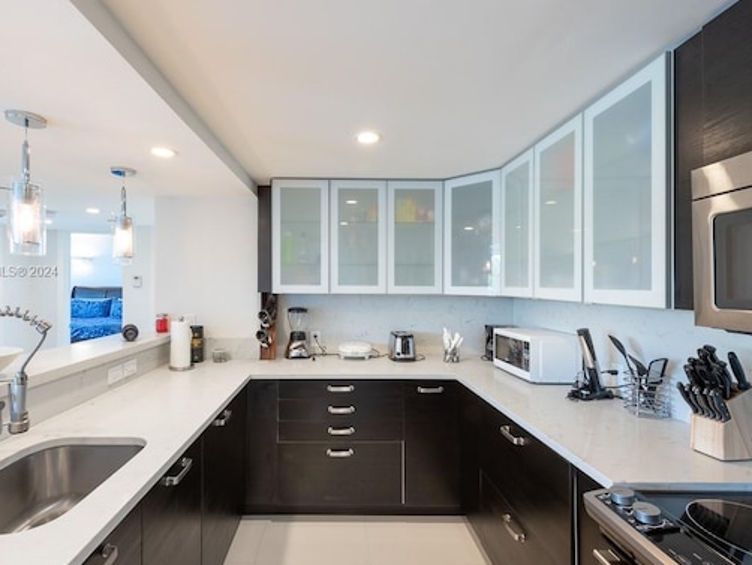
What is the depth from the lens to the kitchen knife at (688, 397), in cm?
134.3
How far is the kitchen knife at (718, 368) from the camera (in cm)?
131.2
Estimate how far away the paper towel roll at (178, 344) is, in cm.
268.6
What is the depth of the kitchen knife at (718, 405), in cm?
125.7
